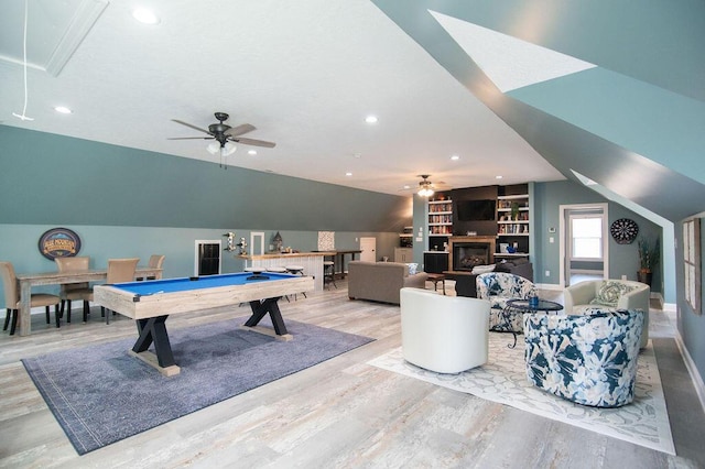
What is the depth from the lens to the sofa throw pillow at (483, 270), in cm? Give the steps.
Edges: (471, 271), (495, 267)
Real size parallel to the image plane ≈ 41.3 cm
Apparent size = √((495 - 471)² + (271 - 267)²) = 24 px
Focal length ≈ 350 px
Distance = focal length × real size / apparent size = 350 × 41.3 / 24 = 602.3 cm
